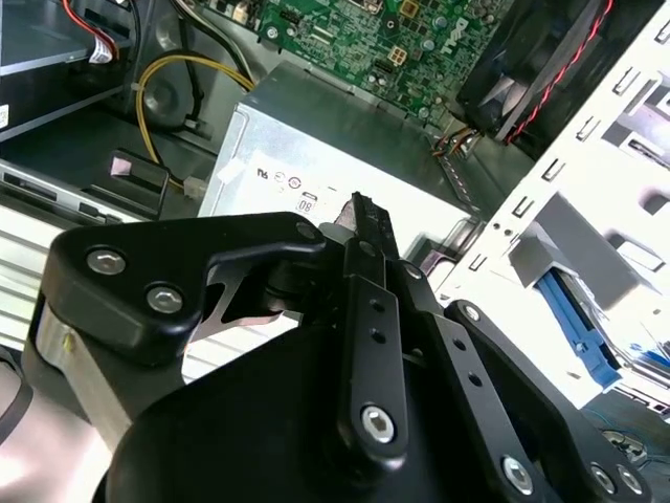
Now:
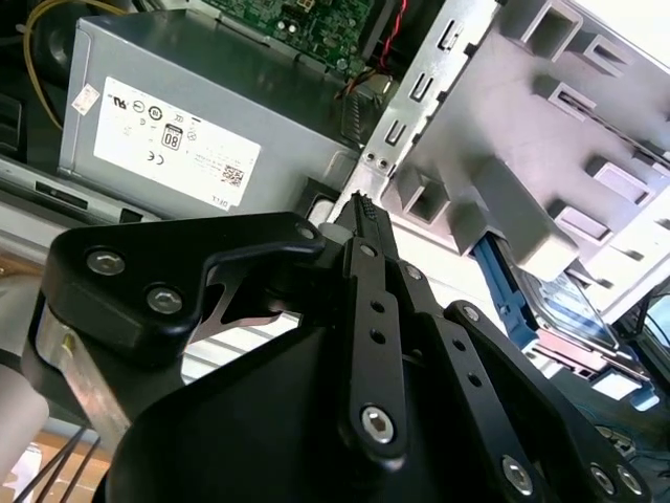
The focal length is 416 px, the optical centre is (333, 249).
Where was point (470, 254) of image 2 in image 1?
[534, 287]
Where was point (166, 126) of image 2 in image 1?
[303, 194]
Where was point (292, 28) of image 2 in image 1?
[382, 81]
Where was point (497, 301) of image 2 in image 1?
[572, 337]
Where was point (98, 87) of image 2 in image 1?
[245, 160]
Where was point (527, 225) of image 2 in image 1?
[609, 272]
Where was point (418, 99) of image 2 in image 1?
[548, 179]
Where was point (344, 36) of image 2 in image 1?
[428, 87]
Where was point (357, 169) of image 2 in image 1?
[481, 236]
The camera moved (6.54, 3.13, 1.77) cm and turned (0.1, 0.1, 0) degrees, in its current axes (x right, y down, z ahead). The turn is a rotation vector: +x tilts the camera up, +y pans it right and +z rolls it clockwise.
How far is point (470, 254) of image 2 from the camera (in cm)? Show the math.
Same point in image 1: (534, 287)
Lens distortion: small
Corrected for the turn = (534, 287) rotated by (-0.1, -0.1, 0) degrees = (533, 288)
Shift in x = 533 - 470 = 63 px
Pixels from centre = 533 - 333 = 200 px
Depth = (focal length * move right - pixels from centre * move ahead) / shift = (416 * 6.54 - 200 * 1.77) / 63 = (2720.64 - 354) / 63 = 2366.64 / 63 = 37.6 cm
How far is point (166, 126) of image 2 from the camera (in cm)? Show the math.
Same point in image 1: (303, 194)
Lens distortion: small
Corrected for the turn = (303, 194) rotated by (-0.1, -0.1, 0) degrees = (302, 195)
Shift in x = 302 - 166 = 136 px
Pixels from centre = 302 - 333 = -31 px
Depth = (focal length * move right - pixels from centre * move ahead) / shift = (416 * 6.54 - (-31) * 1.77) / 136 = (2720.64 - (-54.87)) / 136 = 2775.51 / 136 = 20.4 cm
